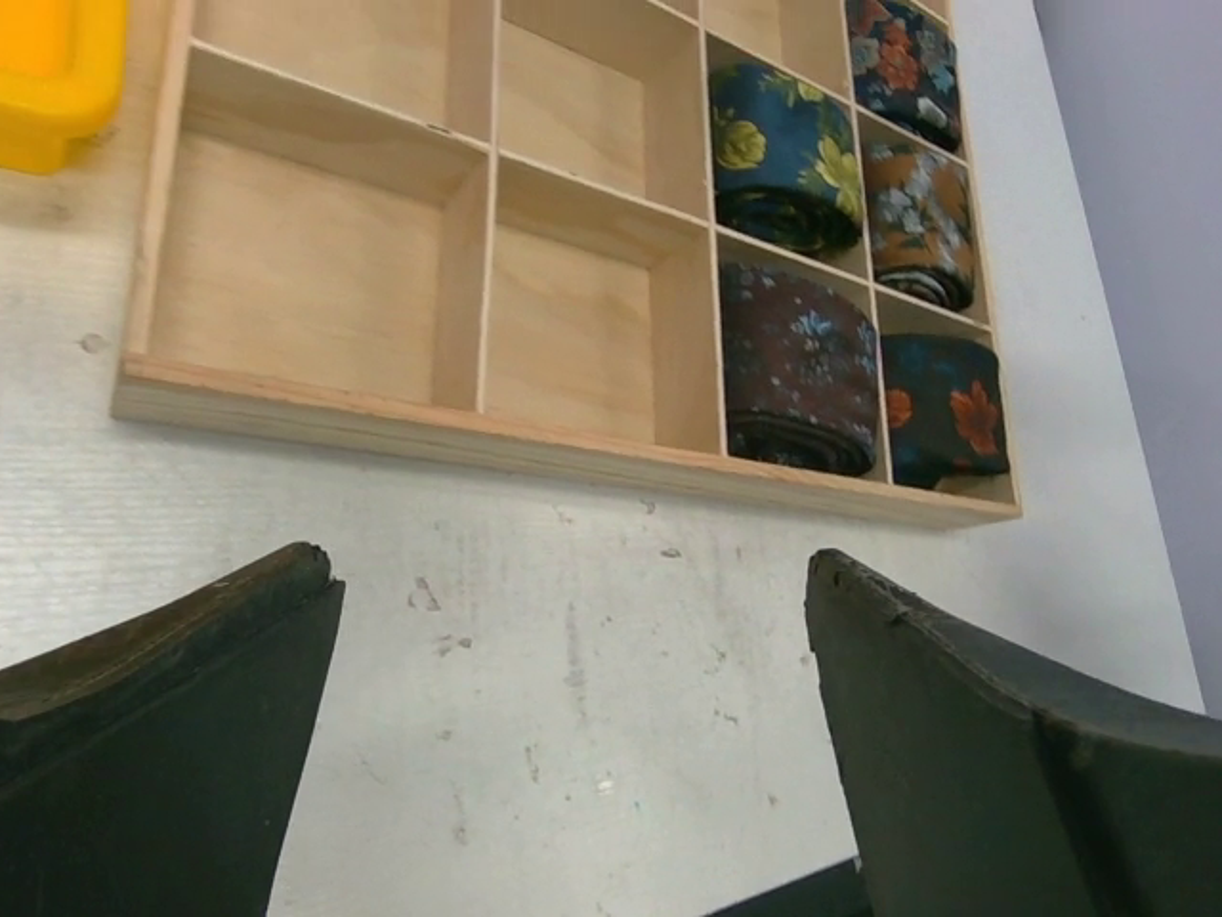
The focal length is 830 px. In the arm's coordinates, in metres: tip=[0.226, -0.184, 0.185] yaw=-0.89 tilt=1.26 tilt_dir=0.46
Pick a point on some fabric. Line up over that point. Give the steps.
Fabric: at (787, 180)
Where the gripper would land: (304, 638)
Offset right in the picture ≈ 0.172 m
Offset up in the picture ≈ 0.213 m
Picture right, in the arm's axes = (cos(yaw), sin(yaw)) = (cos(-0.89), sin(-0.89)) = (0.629, -0.777)
Picture up, in the arm's axes = (-sin(yaw), cos(yaw)) = (0.777, 0.629)
Move = offset right · picture right + offset up · picture up = 0.172 · (0.629, -0.777) + 0.213 · (0.777, 0.629) = (0.274, 0.000) m
New position = tip + move = (0.226, -0.184) + (0.274, 0.000) = (0.500, -0.184) m
Distance to move = √(0.274² + 0.000²) = 0.274 m
Lined up to begin with (within 0.02 m)? 0.274 ≥ 0.02, so no
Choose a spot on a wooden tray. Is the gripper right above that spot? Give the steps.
Wooden tray: at (434, 243)
Where the gripper would land: (304, 638)
Offset right in the picture ≈ 0.033 m
Offset up in the picture ≈ 0.166 m
Picture right, in the arm's axes = (cos(yaw), sin(yaw)) = (cos(-0.89), sin(-0.89)) = (0.629, -0.777)
Picture up, in the arm's axes = (-sin(yaw), cos(yaw)) = (0.777, 0.629)
Move = offset right · picture right + offset up · picture up = 0.033 · (0.629, -0.777) + 0.166 · (0.777, 0.629) = (0.150, 0.079) m
New position = tip + move = (0.226, -0.184) + (0.150, 0.079) = (0.376, -0.105) m
Distance to move = √(0.150² + 0.079²) = 0.170 m
Lined up (within 0.02 m)? 0.170 ≥ 0.02, so no
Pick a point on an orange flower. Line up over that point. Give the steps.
Orange flower: at (972, 411)
Where the gripper would land: (304, 638)
Offset right in the picture ≈ 0.312 m
Offset up in the picture ≈ 0.132 m
Picture right, in the arm's axes = (cos(yaw), sin(yaw)) = (cos(-0.89), sin(-0.89)) = (0.629, -0.777)
Picture up, in the arm's axes = (-sin(yaw), cos(yaw)) = (0.777, 0.629)
Move = offset right · picture right + offset up · picture up = 0.312 · (0.629, -0.777) + 0.132 · (0.777, 0.629) = (0.299, -0.159) m
New position = tip + move = (0.226, -0.184) + (0.299, -0.159) = (0.525, -0.343) m
Distance to move = √(0.299² + (-0.159)²) = 0.339 m
Lined up to begin with (within 0.02 m)? 0.339 ≥ 0.02, so no
